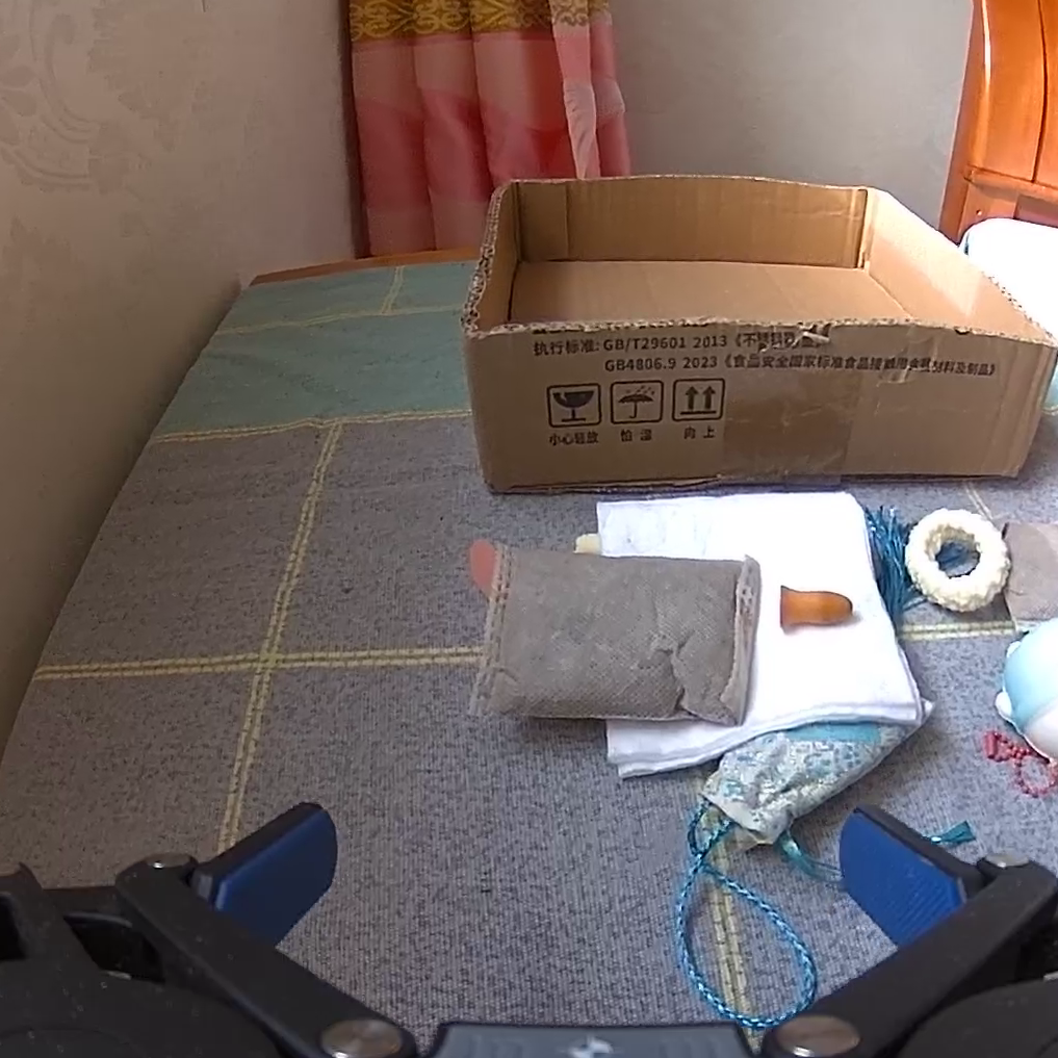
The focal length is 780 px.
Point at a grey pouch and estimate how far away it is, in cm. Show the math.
Pixel: (589, 636)
Edges: (485, 630), (752, 644)
Size in the image = √((752 - 485)² + (644 - 630)²) = 267 px
Physical size ≈ 8.2 cm
Depth = focal length · physical size / size in the image = 780 · 8.2 / 267 = 24.0 cm
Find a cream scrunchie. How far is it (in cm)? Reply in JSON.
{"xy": [964, 593], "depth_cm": 26.2}
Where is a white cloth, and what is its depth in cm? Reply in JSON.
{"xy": [808, 542], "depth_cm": 26.4}
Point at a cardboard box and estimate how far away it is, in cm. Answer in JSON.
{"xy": [652, 330], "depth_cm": 26.5}
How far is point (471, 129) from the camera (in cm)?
75.3
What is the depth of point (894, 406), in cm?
29.2
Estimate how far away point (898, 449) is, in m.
0.310
